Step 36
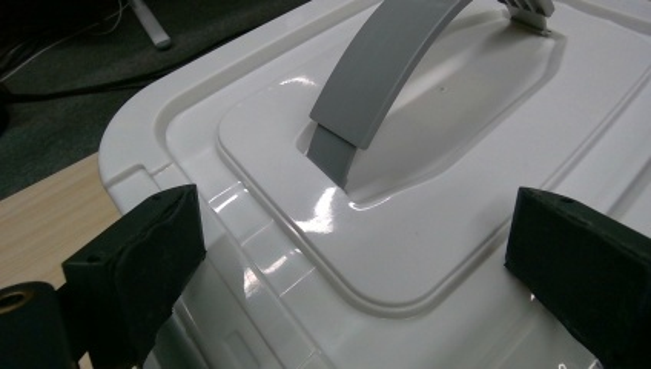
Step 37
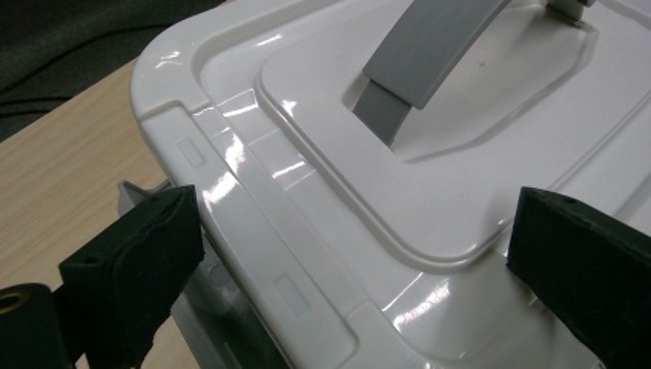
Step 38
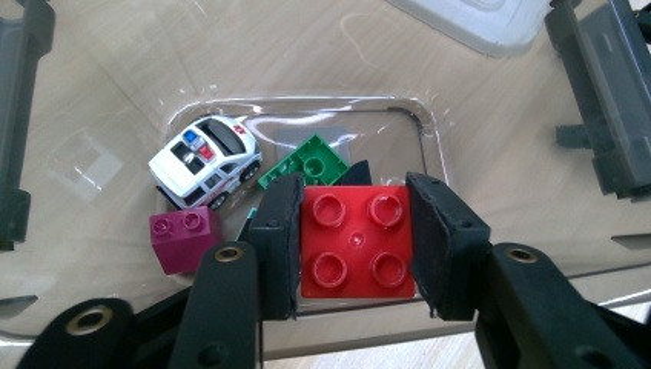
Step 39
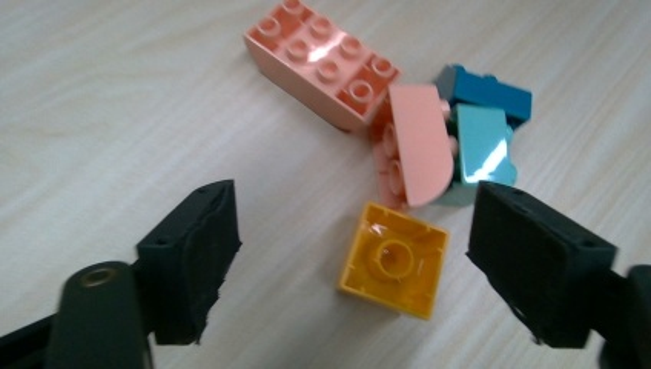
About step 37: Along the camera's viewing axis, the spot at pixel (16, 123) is 1.0 m out.
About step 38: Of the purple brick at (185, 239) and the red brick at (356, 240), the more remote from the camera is the purple brick.
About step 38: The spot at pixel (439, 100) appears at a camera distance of 0.3 m.
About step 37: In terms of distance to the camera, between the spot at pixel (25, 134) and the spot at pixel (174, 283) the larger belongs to the spot at pixel (25, 134).
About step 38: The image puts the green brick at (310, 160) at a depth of 0.2 m.
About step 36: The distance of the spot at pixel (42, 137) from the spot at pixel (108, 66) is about 0.4 m.
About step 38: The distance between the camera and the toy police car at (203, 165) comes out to 0.2 m.
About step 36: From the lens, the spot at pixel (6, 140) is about 1.2 m away.
